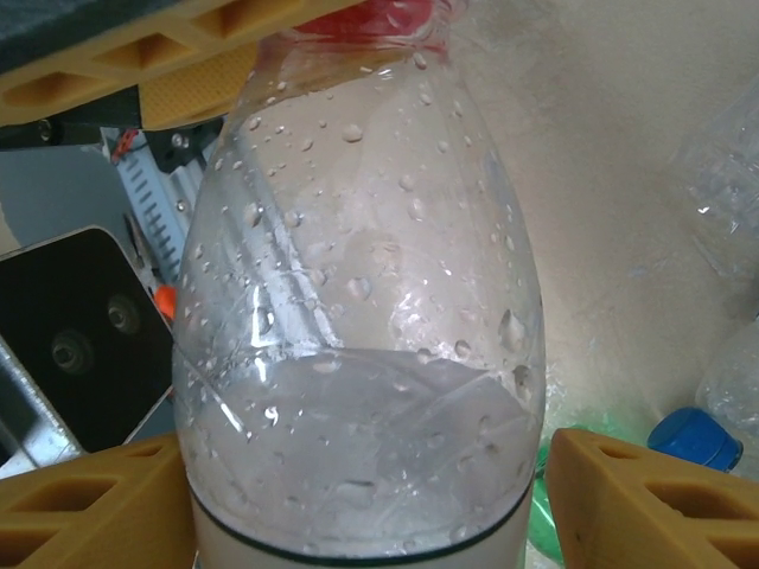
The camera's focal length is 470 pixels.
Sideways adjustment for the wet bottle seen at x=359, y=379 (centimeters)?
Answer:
Left 0.3 centimeters.
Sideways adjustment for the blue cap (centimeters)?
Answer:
Right 13.6 centimeters.
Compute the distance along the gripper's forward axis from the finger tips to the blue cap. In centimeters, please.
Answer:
8.4 centimeters.
